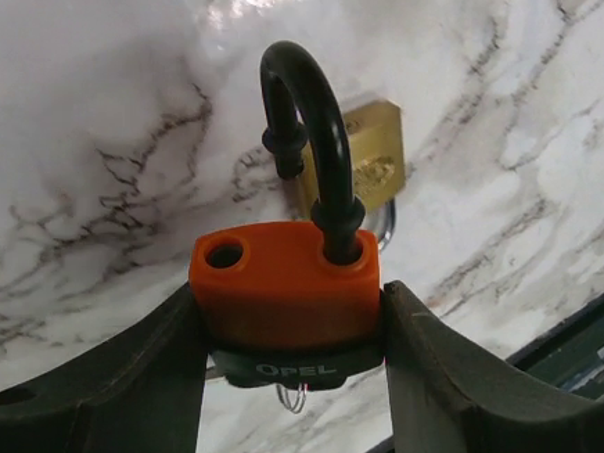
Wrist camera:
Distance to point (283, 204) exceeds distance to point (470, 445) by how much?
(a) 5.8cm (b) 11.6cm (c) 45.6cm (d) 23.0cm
b
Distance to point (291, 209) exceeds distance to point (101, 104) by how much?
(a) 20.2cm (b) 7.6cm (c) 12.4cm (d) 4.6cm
d
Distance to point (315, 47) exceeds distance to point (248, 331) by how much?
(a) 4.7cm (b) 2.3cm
b
